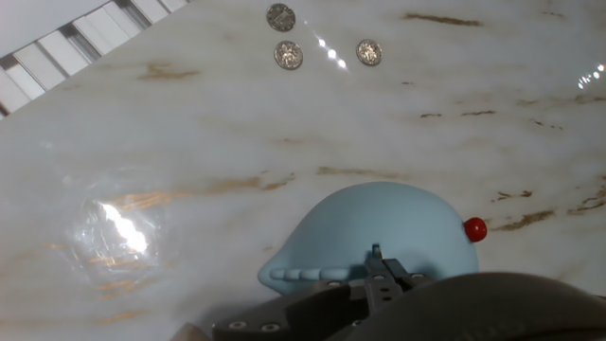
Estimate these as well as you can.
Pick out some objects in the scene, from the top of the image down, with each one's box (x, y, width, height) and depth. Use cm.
silver coin: [266, 3, 29, 29]; 36.3 cm
silver coin: [356, 40, 27, 26]; 38.3 cm
silver coin: [275, 41, 28, 29]; 35.8 cm
light blue silicone object: [258, 182, 220, 113]; 24.1 cm

